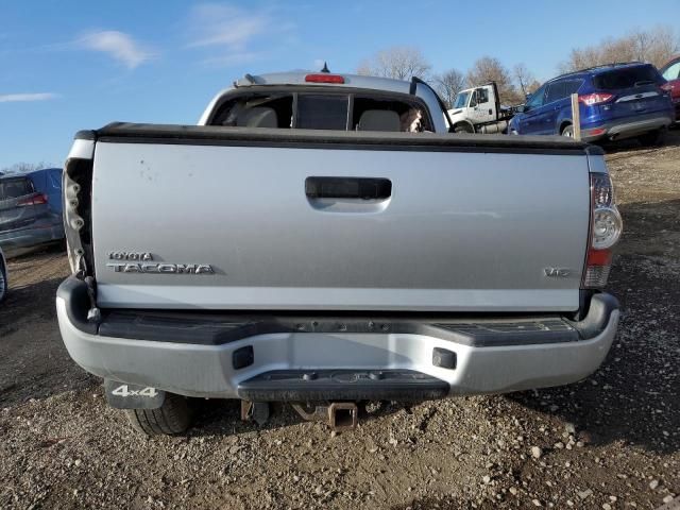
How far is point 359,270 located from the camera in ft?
6.87

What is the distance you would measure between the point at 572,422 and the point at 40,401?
365cm

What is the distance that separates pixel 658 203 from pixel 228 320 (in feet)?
26.8

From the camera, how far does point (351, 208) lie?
6.76 feet

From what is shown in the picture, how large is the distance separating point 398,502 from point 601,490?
40.1 inches

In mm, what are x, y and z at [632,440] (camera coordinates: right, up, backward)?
(1682, -1065, -2795)

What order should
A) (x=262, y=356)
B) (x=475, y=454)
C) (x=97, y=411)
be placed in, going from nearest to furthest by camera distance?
(x=262, y=356) → (x=475, y=454) → (x=97, y=411)

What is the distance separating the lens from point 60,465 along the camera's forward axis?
9.09 feet

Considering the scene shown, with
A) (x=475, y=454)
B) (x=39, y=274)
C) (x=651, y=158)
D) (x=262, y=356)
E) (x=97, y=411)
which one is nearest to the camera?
(x=262, y=356)

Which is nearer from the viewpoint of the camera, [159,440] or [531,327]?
[531,327]

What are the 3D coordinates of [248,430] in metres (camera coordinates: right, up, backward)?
(-0.57, -1.09, -3.01)

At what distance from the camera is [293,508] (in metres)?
2.40

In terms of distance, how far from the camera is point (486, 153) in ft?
6.91

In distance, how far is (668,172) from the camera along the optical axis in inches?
382

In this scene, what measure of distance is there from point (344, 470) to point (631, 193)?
8.32 metres

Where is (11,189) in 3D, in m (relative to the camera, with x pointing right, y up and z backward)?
(-6.07, 1.21, -8.98)

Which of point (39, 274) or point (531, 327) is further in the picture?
point (39, 274)

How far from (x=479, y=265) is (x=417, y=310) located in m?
0.34

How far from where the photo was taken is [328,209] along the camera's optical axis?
2.05m

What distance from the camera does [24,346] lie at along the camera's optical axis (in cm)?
475

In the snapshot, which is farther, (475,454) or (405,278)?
(475,454)

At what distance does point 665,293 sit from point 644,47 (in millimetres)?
74838

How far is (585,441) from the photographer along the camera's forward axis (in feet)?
9.18
